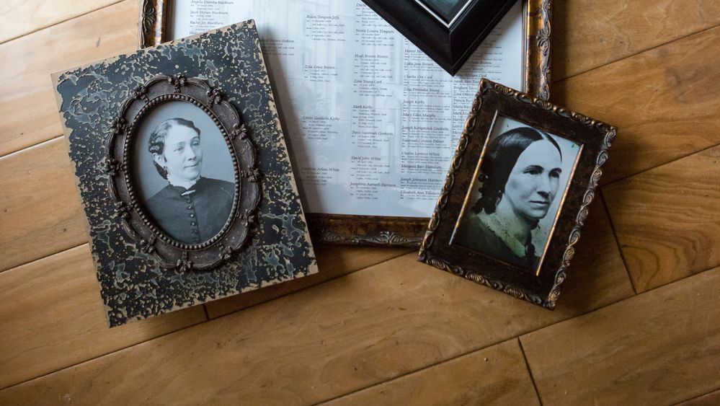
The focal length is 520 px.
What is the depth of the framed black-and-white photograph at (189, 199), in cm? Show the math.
Opposite edges: (183, 75), (183, 270)
Physical size ≈ 25.2 cm
Apparent size = 270 − 75 = 195 px
Distance = focal length × physical size ÷ apparent size = 520 × 25.2 ÷ 195 = 67.2 cm
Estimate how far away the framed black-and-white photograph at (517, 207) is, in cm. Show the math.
Opposite edges: (550, 103), (484, 285)
Physical size ≈ 24.5 cm
Apparent size = √((550 − 484)² + (285 − 103)²) = 194 px
Distance = focal length × physical size ÷ apparent size = 520 × 24.5 ÷ 194 = 65.7 cm
